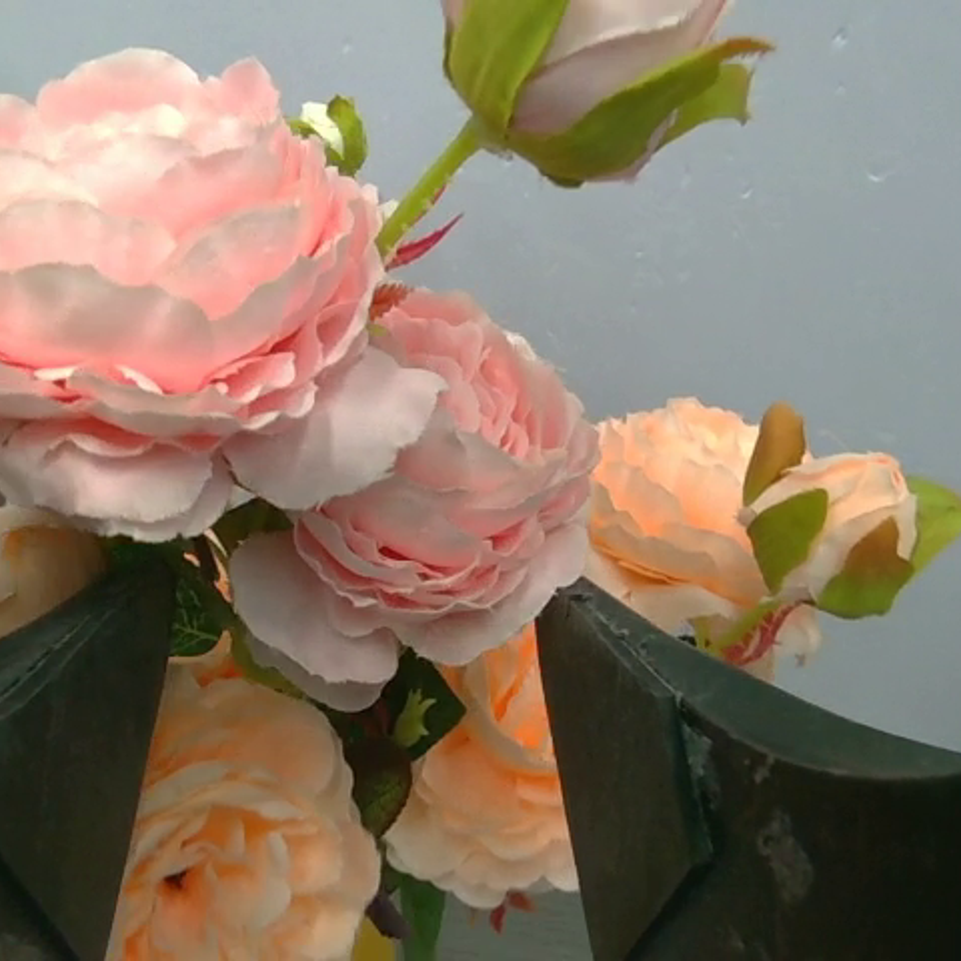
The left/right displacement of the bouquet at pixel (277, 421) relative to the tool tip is 7 mm to the left.
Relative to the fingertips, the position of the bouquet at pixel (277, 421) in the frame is higher.
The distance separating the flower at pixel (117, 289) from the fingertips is 72 mm.
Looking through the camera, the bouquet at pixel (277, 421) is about 94 mm away.
